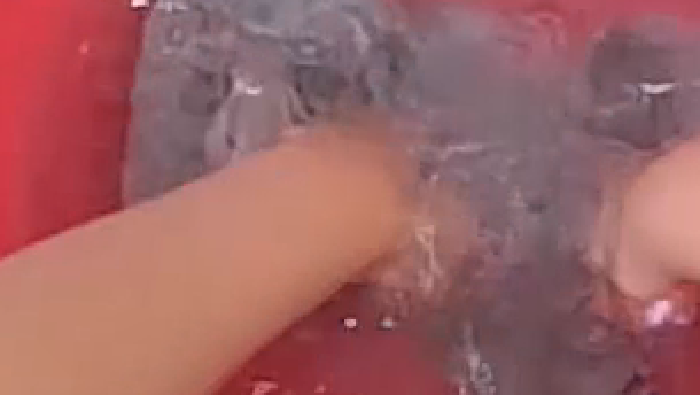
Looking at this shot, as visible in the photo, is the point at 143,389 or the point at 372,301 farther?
the point at 372,301

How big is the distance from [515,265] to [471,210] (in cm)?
2.2

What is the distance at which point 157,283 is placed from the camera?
36.2 centimetres

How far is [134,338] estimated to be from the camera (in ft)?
1.134

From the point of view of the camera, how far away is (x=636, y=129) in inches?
17.35

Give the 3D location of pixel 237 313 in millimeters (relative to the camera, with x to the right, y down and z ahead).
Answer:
(-30, 31, 370)

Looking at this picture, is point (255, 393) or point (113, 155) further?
point (113, 155)

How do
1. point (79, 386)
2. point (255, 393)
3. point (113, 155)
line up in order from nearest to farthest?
point (79, 386) → point (255, 393) → point (113, 155)

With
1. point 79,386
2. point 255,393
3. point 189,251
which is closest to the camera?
point 79,386

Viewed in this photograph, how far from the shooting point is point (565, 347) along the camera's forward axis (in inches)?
16.80

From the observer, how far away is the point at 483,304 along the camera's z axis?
42.7 cm

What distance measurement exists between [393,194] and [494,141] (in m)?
0.036

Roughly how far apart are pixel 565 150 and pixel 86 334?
0.164 m

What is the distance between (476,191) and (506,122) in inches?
0.92

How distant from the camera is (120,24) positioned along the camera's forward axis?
484 mm

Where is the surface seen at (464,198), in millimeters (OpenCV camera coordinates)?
(36, 0, 424)

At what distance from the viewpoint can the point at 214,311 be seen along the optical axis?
36.5 cm

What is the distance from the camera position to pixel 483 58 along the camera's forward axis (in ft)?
1.446

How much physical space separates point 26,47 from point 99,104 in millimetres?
44

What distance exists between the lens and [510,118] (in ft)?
1.384

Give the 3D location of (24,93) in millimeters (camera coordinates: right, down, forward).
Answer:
(-103, -33, 442)

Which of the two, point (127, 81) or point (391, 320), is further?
point (127, 81)

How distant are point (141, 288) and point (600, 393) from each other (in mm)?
151
